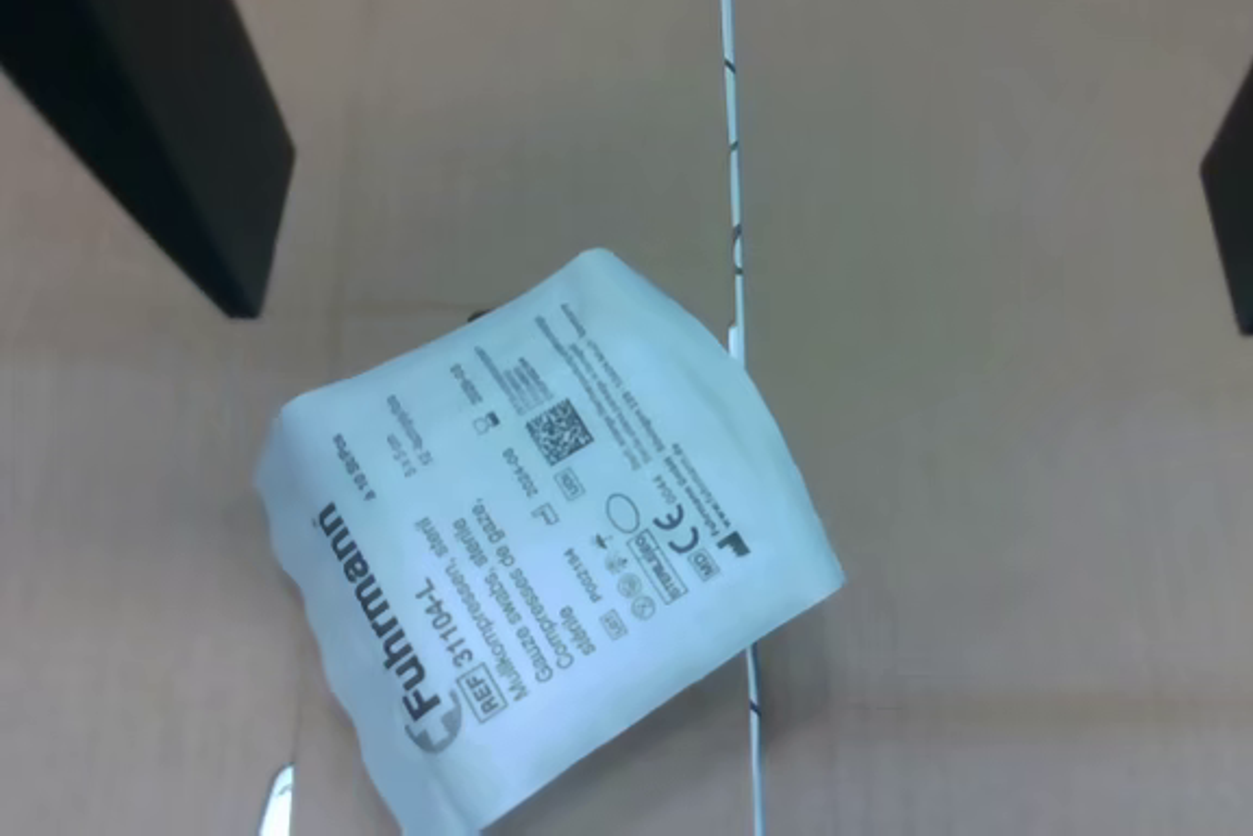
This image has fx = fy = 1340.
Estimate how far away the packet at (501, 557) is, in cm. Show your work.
Actual size: about 8.1 cm
Edges: (321, 648), (774, 420)
Size in pixels = sqrt((774 - 321)^2 + (648 - 420)^2) = 507 px
Depth = focal length * actual size / size in pixels = 1340 * 8.1 / 507 = 21.4 cm
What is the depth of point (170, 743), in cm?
21.5
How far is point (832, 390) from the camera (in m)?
0.257
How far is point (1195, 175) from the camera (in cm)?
28.9
